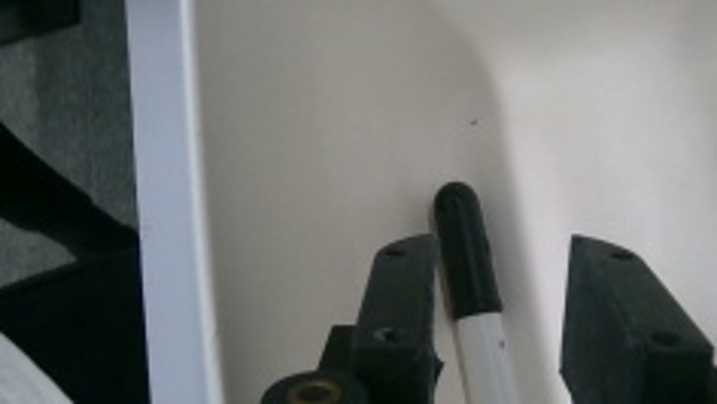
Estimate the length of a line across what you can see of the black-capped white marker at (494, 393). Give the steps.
Actual span ≈ 1.6 cm
Edge pixels: (465, 399), (515, 389)
Apparent span = √((515 − 465)² + (399 − 389)²) = 51 px
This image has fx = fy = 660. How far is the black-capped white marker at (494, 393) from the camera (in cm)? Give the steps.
Distance from the camera = focal length × actual span ÷ apparent span = 660 × 1.6 ÷ 51 = 20.7 cm
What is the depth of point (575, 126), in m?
0.23
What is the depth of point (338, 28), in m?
0.16
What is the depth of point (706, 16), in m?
0.22
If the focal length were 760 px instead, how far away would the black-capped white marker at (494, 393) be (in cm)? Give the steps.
Distance from the camera = focal length × actual span ÷ apparent span = 760 × 1.6 ÷ 51 = 23.8 cm
